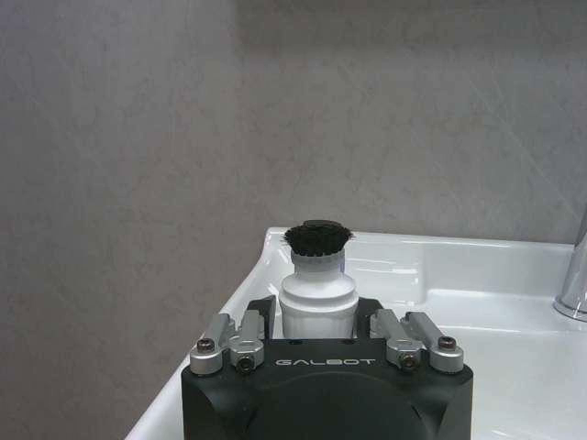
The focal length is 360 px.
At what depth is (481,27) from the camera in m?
0.437

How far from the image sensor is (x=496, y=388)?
36.1 centimetres

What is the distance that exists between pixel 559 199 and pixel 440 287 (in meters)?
0.193

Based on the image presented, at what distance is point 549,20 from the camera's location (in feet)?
1.400

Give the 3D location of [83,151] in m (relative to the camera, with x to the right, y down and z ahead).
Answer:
(-0.320, -0.110, 0.537)

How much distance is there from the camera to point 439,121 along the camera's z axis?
46.6 cm

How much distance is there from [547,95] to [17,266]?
82.5 cm

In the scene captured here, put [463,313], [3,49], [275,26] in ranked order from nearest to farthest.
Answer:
1. [463,313]
2. [275,26]
3. [3,49]

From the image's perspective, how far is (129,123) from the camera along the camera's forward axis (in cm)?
51.9

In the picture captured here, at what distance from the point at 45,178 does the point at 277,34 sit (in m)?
0.415

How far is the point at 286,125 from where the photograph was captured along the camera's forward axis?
0.491 metres

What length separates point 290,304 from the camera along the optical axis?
17.5 centimetres

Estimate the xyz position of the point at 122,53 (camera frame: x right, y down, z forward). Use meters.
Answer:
(-0.242, -0.240, 0.499)

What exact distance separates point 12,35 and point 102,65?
0.139 m

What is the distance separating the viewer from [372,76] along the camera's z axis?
1.523 feet

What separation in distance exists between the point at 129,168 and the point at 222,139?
0.495ft

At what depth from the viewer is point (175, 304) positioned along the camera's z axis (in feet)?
1.887

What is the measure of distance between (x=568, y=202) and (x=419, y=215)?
19.0 cm

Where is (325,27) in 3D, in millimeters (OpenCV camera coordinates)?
(38, -254, 459)

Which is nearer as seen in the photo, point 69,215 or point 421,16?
point 421,16

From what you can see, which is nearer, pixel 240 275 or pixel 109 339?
pixel 240 275

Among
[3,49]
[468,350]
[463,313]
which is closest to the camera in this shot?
[468,350]

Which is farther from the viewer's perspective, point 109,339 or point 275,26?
point 109,339
